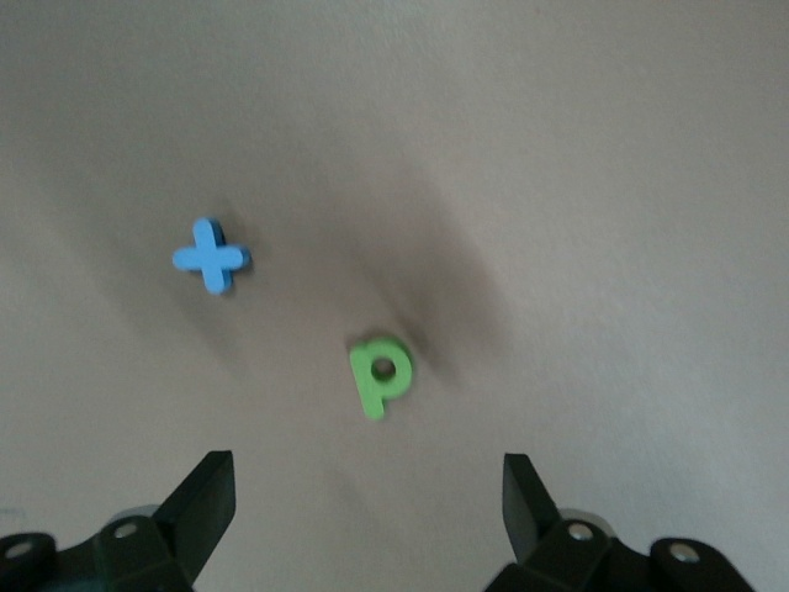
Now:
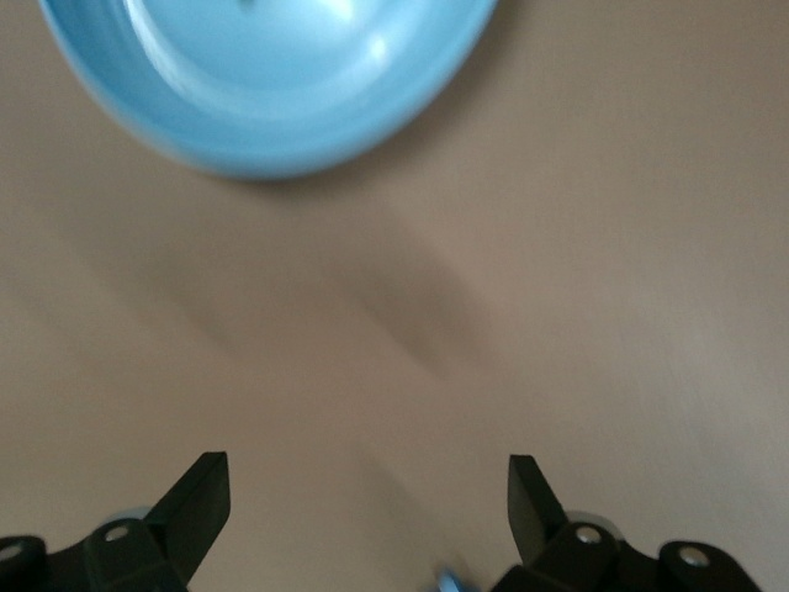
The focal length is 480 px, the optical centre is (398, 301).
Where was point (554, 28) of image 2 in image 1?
out of view
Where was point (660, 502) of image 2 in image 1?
[465, 150]
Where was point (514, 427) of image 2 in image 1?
[308, 25]
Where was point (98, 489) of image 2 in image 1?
out of view
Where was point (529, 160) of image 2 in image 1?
out of view
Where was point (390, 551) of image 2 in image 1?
[144, 190]
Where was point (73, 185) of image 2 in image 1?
out of view
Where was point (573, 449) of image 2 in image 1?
[375, 65]
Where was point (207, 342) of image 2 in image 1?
out of view
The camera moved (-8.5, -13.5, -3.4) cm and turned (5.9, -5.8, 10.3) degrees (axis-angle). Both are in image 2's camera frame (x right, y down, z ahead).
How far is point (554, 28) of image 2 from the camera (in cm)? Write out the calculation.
Match in image 1: out of view, so can't triangulate
Depth ~ 18.8 cm
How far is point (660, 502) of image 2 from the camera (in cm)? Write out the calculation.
Match in image 1: (465, 150)
Lens distortion: small
With the camera's turn undone = (465, 150) rotated by (-5.9, 5.8, -10.3) degrees = (489, 187)
Parallax in y = 187 - 502 = -315 px
Pixels from centre = 187 - 301 = -114 px
Depth = (focal length * move down - pixels from centre * move ahead) / parallax = (480 * (-13.5) - (-114) * (-3.4)) / (-315) = (-6480 - 387.6) / (-315) = -6867.6 / (-315) = 21.8 cm
